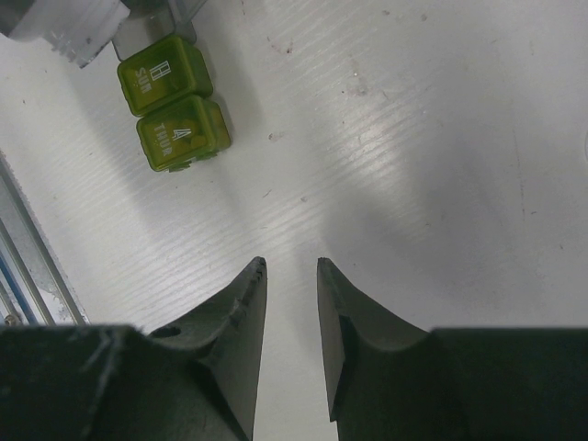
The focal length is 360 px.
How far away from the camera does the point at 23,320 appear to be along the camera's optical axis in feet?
0.923

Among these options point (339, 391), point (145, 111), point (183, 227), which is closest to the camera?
point (339, 391)

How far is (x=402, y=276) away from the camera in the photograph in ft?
0.583

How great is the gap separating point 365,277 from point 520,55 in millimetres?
119

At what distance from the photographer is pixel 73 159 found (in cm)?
23.2

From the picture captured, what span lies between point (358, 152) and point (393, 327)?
0.113 metres

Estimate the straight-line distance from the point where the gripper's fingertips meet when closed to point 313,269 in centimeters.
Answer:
4.5

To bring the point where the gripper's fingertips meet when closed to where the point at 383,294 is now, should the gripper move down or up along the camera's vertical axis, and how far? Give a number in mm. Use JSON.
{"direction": "down", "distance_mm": 19}

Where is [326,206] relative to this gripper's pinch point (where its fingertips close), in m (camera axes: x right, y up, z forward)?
(0.017, 0.026, 0.035)

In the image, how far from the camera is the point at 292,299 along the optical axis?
20.0 centimetres

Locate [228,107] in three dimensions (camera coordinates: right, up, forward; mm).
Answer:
(-36, 62, 191)

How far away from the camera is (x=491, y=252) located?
0.163m

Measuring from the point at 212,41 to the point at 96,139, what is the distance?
3.90 inches

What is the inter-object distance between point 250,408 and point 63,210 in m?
0.215

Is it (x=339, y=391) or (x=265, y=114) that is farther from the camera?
(x=265, y=114)

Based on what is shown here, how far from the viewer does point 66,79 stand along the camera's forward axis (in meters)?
0.222

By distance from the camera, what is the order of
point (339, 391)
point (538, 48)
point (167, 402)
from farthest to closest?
point (538, 48) → point (339, 391) → point (167, 402)

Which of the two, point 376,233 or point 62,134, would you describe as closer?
point 376,233

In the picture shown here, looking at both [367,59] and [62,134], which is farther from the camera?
[62,134]

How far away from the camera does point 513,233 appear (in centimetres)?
15.9

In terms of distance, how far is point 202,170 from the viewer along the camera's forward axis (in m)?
0.203

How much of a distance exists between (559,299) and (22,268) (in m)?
0.347

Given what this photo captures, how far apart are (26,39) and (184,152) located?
0.075 m

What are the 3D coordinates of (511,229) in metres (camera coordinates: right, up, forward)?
(0.097, -0.003, 0.159)

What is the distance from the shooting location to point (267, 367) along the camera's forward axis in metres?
0.213

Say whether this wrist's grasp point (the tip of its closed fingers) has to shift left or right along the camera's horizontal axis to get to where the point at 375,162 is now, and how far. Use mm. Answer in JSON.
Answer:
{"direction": "right", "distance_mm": 40}

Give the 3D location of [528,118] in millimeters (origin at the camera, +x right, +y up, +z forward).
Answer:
(99, 44, 149)
